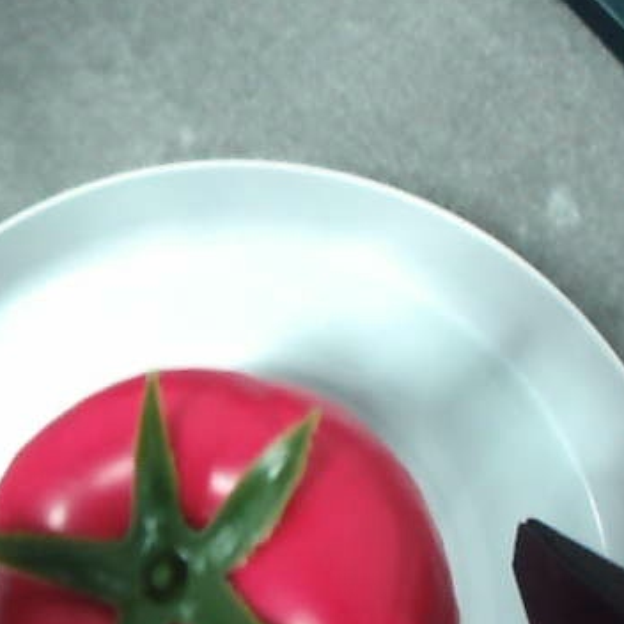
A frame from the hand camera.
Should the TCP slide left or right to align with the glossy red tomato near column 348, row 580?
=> right
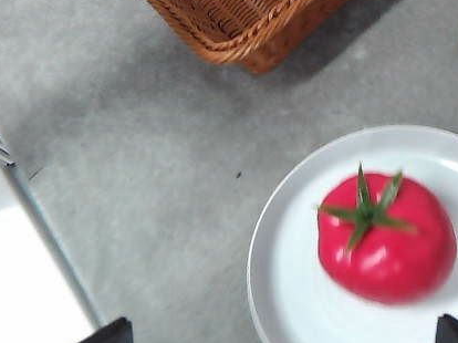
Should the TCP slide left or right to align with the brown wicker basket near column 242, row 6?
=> left
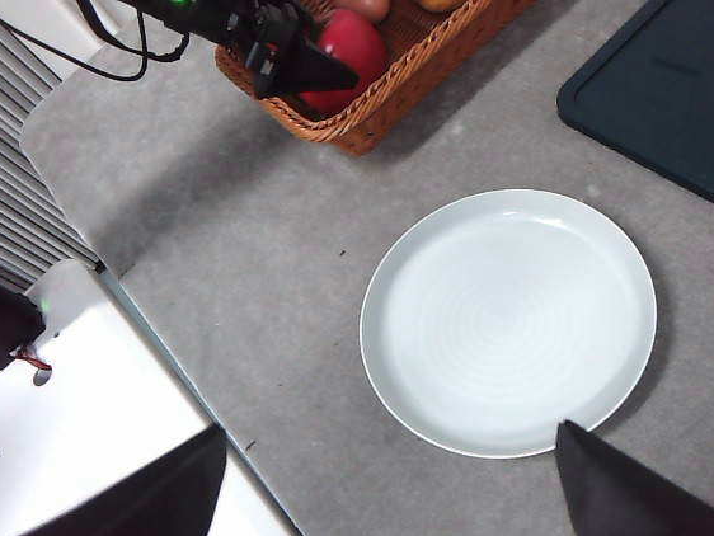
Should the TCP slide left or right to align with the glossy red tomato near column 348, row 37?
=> left
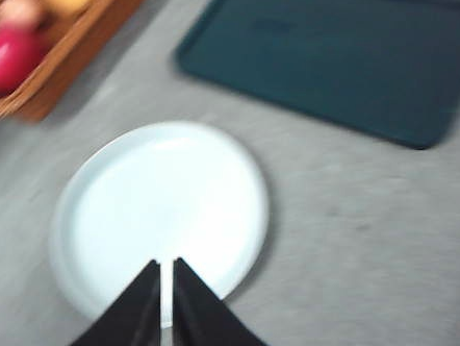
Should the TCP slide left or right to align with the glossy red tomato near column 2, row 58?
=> left
